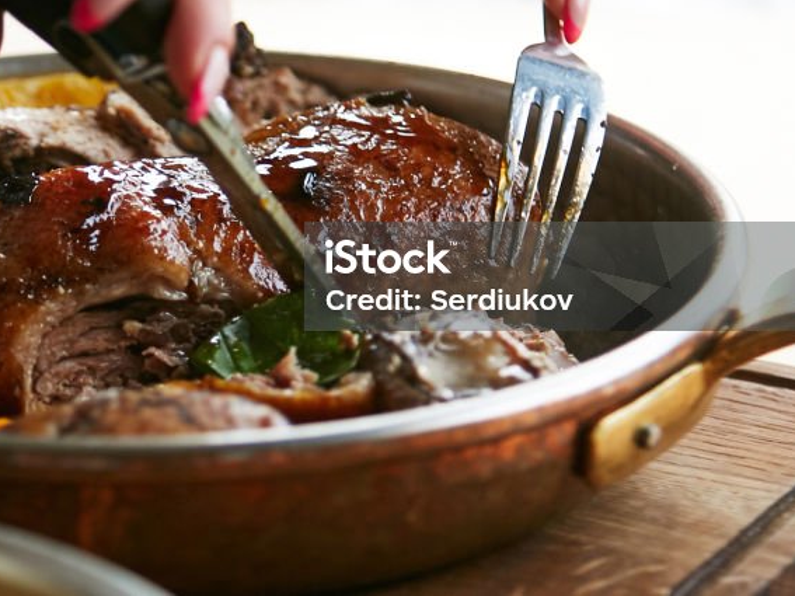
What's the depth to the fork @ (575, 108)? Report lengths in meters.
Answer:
0.639 m or so.
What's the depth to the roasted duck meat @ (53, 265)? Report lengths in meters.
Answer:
0.580 m or so.
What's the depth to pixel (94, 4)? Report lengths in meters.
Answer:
0.502 m or so.
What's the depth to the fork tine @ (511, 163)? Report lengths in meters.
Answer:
0.638 m or so.
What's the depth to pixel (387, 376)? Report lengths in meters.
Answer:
0.536 m or so.
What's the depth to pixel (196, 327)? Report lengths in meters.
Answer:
0.587 m or so.
